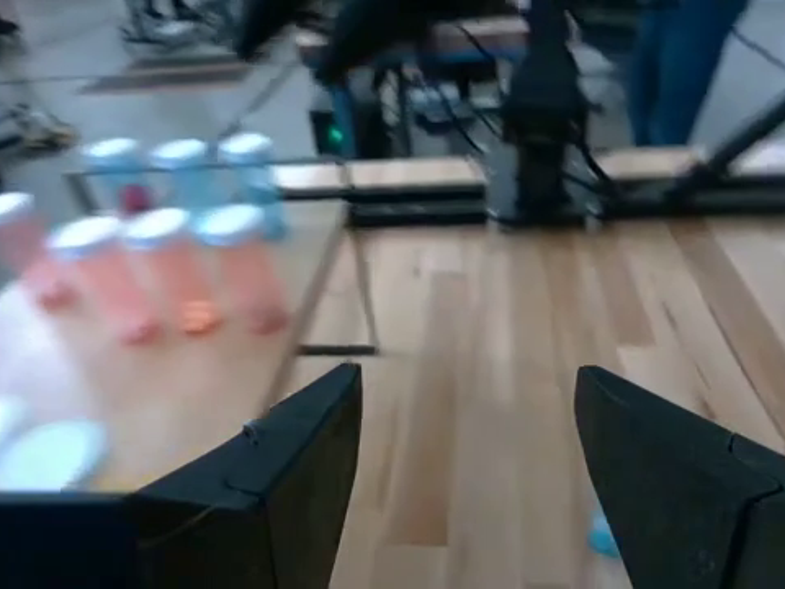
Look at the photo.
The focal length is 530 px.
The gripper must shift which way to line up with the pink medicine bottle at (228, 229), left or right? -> left
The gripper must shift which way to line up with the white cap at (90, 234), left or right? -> left
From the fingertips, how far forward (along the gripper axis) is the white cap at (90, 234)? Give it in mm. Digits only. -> 139
